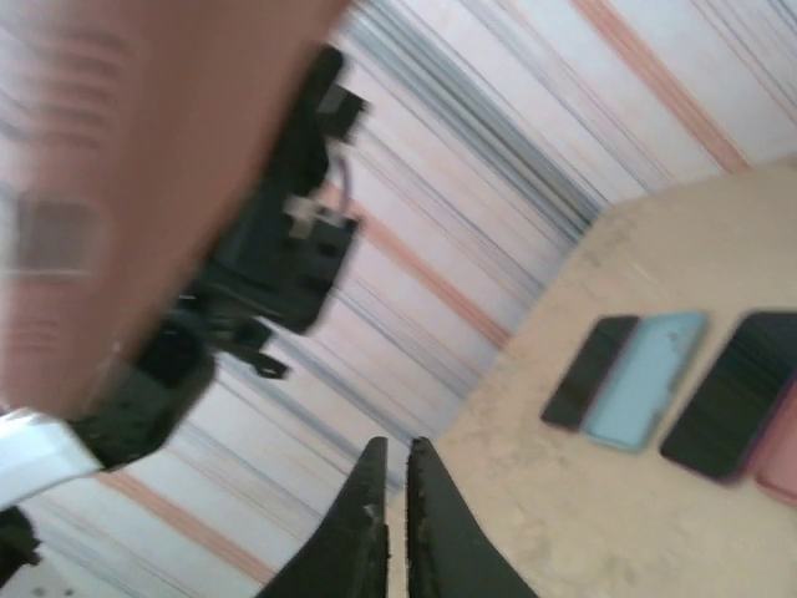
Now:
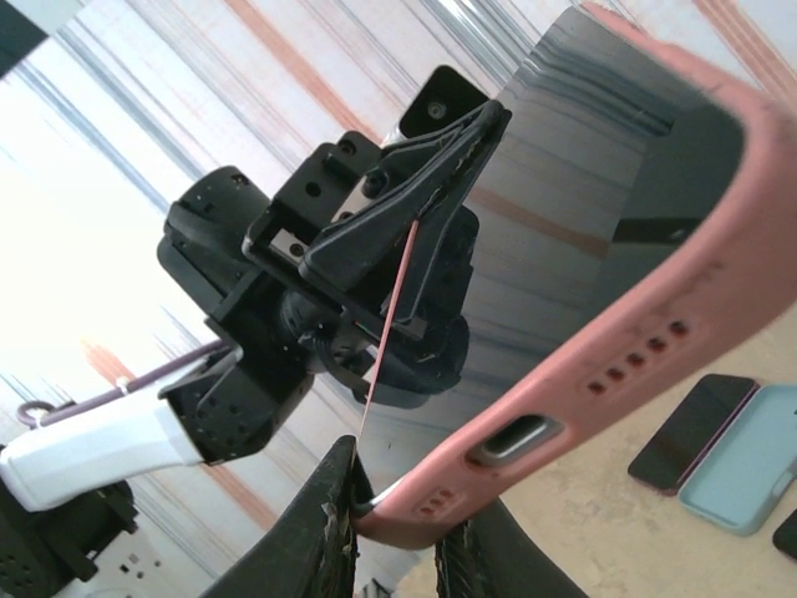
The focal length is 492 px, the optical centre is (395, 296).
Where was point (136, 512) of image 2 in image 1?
[38, 543]
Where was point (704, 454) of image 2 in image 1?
[601, 388]
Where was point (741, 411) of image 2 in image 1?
[628, 345]
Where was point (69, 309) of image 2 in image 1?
out of view
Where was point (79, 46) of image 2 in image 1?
out of view
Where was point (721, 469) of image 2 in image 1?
[616, 398]
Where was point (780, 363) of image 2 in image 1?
[656, 297]
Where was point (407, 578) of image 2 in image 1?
hidden
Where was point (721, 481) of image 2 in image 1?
[616, 409]
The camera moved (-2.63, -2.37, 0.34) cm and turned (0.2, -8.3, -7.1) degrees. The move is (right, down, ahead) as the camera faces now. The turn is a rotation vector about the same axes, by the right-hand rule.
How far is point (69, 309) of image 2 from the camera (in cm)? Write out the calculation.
In image 1: out of view, so can't triangulate
Depth: about 72.8 cm
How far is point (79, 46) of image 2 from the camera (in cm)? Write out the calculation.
In image 1: out of view, so can't triangulate
Depth: about 72.5 cm
